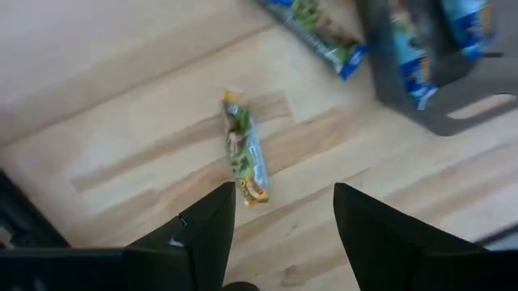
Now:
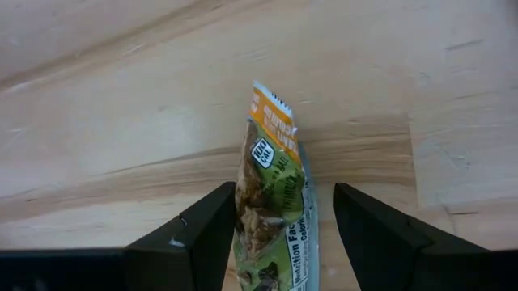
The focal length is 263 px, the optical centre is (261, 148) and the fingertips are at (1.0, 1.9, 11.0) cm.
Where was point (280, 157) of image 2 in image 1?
[240, 108]
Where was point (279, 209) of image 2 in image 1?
[243, 130]
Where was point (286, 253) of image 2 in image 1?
[250, 152]
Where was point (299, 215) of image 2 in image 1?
[252, 134]
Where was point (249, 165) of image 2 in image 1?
[229, 115]
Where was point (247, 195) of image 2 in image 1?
[230, 128]
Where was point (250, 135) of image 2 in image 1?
[225, 104]
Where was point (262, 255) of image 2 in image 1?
[240, 154]
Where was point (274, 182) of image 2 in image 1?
[240, 117]
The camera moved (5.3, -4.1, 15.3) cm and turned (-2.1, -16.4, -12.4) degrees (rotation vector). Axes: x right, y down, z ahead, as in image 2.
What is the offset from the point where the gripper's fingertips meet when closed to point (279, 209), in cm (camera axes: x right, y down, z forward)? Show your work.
Same point in image 1: (243, 130)
Lens distortion: small
Without the rotation = (243, 130) rotated by (2.1, 16.4, 12.4) degrees = (324, 125)
Disparity in y = 125 − 209 = -84 px
Pixels from centre = 125 − 148 = -23 px
Depth = (focal length × move down − pixels from centre × move ahead) ÷ disparity = (263 × (-4.1) − (-23) × 15.3) ÷ (-84) = (-1078.3 − (-351.9)) ÷ (-84) = -726.4 ÷ (-84) = 8.6 cm
Right of the camera = (x − centre x) × depth ÷ focal length = (279 − 261) × 8.6 ÷ 263 = 0.6 cm
Down from the camera = (y − centre y) × depth ÷ focal length = (209 − 148) × 8.6 ÷ 263 = 2.0 cm
Offset = (right, down, depth) − fingertips = (0.6, 2.0, 8.6) − (1.0, 1.9, 11.0) = (-0.4, 0.1, -2.4) cm
Would the fingertips close on that exact spot? yes
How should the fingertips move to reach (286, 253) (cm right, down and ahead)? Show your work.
Same point in image 1: (250, 152)
Lens distortion: small
Without the rotation = (250, 152) rotated by (2.1, 16.4, 12.4) degrees = (326, 148)
Disparity in y = 148 − 253 = -105 px
Pixels from centre = 148 − 148 = 0 px
Depth = (focal length × move down − pixels from centre × move ahead) ÷ disparity = (263 × (-4.1) − 0 × 15.3) ÷ (-105) = (-1078.3 − 0) ÷ (-105) = -1078.3 ÷ (-105) = 10.3 cm
Right of the camera = (x − centre x) × depth ÷ focal length = (286 − 261) × 10.3 ÷ 263 = 1.0 cm
Down from the camera = (y − centre y) × depth ÷ focal length = (253 − 148) × 10.3 ÷ 263 = 4.1 cm
Offset = (right, down, depth) − fingertips = (1.0, 4.1, 10.3) − (1.0, 1.9, 11.0) = (0.0, 2.2, -0.7) cm
Would the fingertips close on that exact spot? no
